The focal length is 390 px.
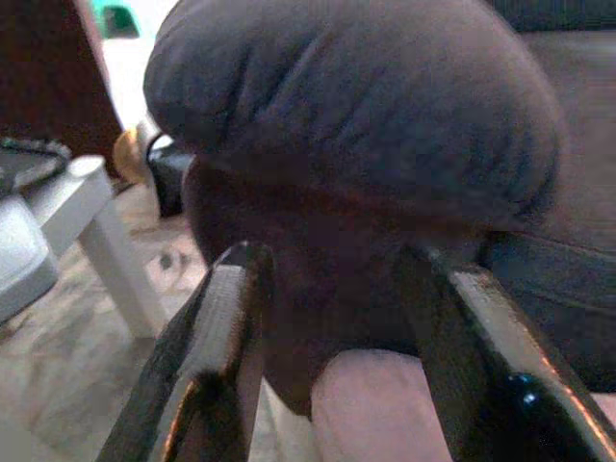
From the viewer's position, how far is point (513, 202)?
21.7cm

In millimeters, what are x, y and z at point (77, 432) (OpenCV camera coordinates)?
(-372, 323, 614)

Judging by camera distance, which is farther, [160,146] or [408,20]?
[160,146]

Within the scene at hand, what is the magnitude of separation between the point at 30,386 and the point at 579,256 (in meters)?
0.849

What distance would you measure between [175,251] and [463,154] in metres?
0.763

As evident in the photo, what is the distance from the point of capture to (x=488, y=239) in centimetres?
28.2

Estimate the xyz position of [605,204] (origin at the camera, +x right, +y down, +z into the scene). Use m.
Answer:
(0.217, -0.019, 0.282)

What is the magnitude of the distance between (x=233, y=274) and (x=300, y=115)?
0.424ft

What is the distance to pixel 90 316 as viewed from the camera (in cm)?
78.3

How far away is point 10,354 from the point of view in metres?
0.742

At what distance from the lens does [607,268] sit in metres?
0.275

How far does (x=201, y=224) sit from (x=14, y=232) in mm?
204

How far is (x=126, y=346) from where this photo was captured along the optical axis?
0.731 m

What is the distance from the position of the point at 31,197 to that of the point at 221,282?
1.668ft

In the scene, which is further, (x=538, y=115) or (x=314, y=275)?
(x=314, y=275)

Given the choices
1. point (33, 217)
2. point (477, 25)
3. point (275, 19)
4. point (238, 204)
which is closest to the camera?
point (275, 19)

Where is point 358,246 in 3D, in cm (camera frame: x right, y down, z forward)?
(3.5, 1.2, 28.6)

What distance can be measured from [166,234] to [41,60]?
1.640 feet

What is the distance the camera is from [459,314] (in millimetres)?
68

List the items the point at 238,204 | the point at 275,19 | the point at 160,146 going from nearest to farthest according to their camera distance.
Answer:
the point at 275,19, the point at 238,204, the point at 160,146

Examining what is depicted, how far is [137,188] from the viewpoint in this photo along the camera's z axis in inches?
39.97

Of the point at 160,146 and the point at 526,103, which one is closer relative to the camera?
the point at 526,103

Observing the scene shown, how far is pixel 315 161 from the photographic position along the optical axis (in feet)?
0.662
